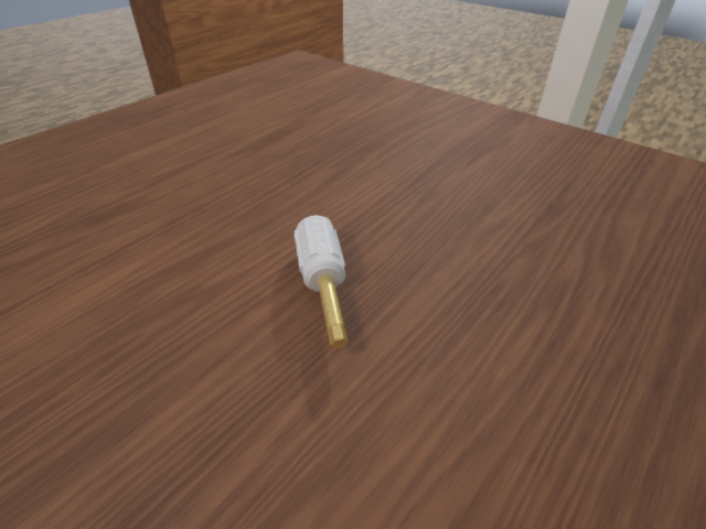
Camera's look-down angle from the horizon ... 41 deg
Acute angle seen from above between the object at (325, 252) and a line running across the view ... 79 deg
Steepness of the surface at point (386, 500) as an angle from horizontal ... 0 deg
